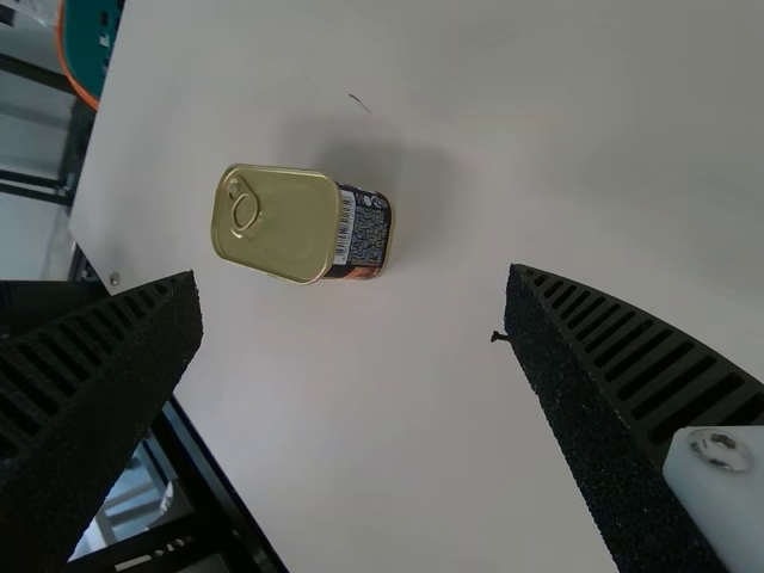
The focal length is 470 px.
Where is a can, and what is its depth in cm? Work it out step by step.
Position in the image: (295, 226)
Endpoints: (294, 282), (309, 171)
Apparent span = √((309 - 294)² + (282 - 171)²) = 112 px
Physical span ≈ 5.6 cm
Distance = focal length · physical span / apparent span = 470 · 5.6 / 112 = 23.5 cm
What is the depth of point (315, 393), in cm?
29.7
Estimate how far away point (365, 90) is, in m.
0.277
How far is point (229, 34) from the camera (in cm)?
36.3
